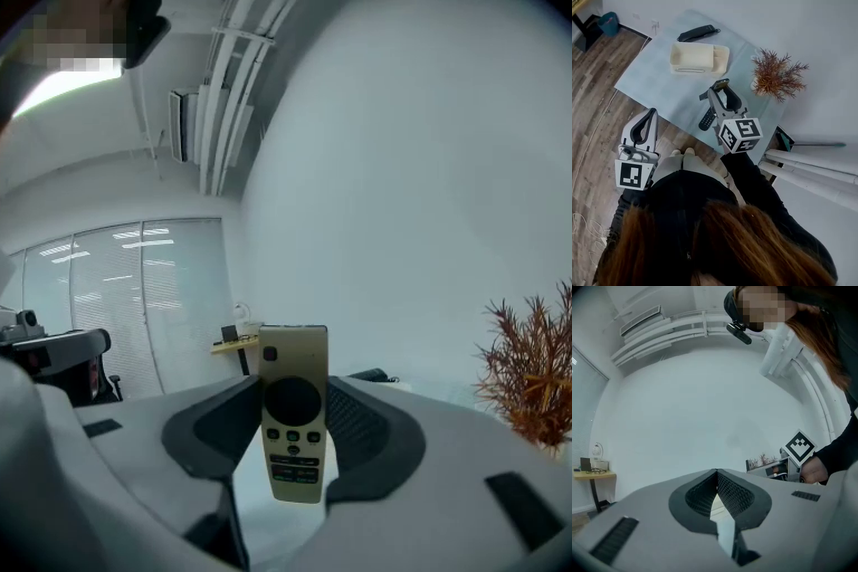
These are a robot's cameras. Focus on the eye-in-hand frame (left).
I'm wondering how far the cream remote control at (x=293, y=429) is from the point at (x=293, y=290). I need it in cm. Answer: 100.1
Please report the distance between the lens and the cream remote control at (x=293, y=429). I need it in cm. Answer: 9.4
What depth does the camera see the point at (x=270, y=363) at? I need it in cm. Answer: 10.0
